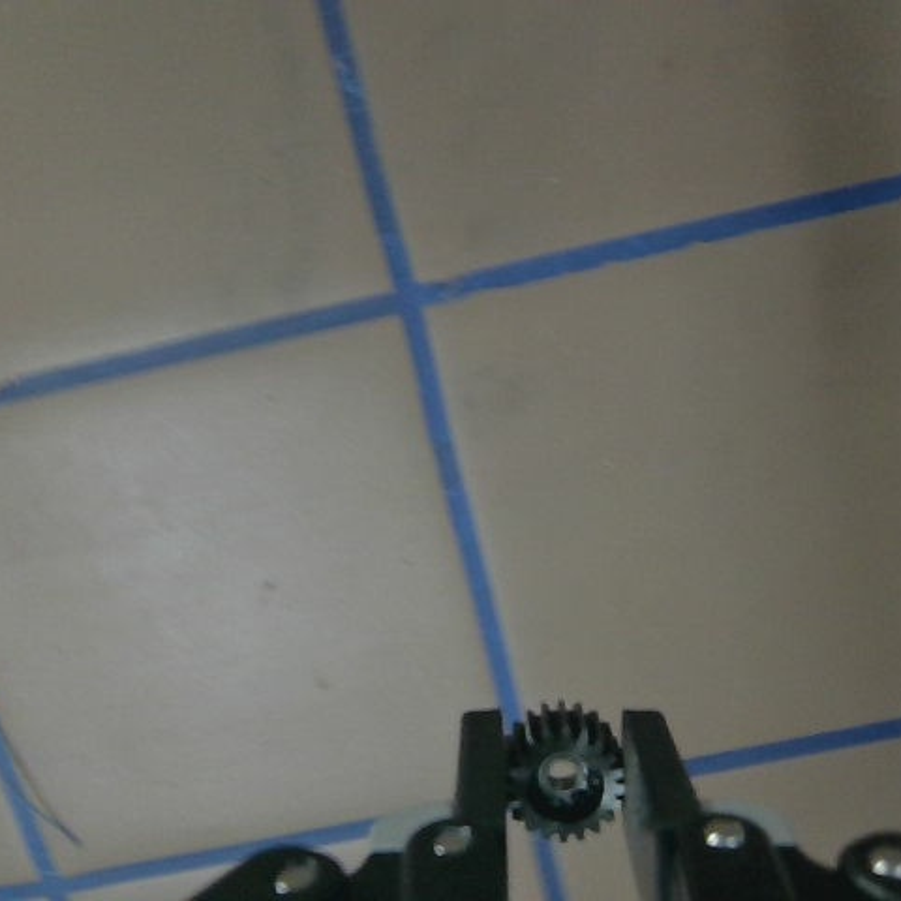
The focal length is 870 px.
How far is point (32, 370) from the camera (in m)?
0.38
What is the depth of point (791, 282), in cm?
36.3
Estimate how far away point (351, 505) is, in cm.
38.8
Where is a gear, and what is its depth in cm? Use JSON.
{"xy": [565, 759], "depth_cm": 14.4}
